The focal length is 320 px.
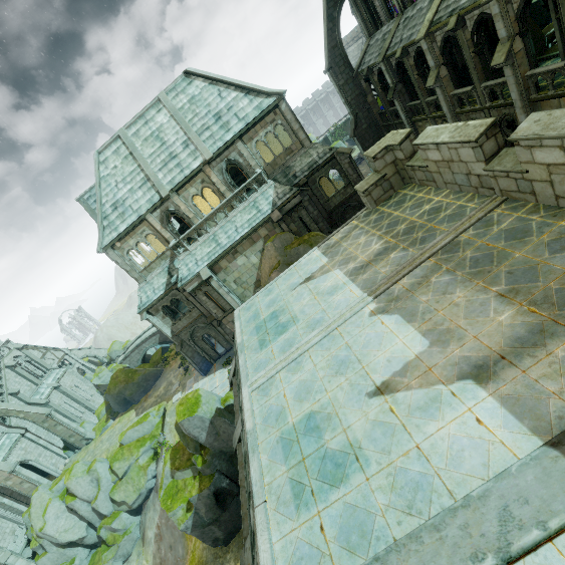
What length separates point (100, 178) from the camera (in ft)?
89.2

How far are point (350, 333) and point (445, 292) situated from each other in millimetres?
2357

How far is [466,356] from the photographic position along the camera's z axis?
18.4 feet

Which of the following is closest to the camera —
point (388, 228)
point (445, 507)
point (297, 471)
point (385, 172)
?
point (445, 507)

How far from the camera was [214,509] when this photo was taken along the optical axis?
18195 mm

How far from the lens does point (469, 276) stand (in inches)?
274

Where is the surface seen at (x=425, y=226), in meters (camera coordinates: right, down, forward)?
(4.19, -1.64, 9.47)

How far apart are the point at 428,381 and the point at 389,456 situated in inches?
58.1

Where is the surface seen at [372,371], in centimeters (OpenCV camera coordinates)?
(190, 188, 665)

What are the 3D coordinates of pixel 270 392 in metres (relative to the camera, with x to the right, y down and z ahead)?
(-0.31, 2.87, 8.22)

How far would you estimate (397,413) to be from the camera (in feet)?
18.3

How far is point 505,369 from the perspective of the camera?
5.02m

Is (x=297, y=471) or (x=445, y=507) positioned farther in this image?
(x=297, y=471)

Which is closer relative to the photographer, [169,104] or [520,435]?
[520,435]

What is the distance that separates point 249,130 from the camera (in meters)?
25.2

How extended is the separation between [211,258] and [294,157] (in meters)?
10.7

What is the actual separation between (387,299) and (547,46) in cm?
2587

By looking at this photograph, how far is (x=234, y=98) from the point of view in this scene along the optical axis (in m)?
25.5

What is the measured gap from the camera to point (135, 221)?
2590 centimetres

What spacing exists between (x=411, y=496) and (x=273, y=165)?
25.4 m

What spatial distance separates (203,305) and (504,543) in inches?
982

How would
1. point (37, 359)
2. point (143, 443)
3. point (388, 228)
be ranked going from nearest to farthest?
point (388, 228), point (143, 443), point (37, 359)

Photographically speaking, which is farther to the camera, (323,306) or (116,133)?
(116,133)
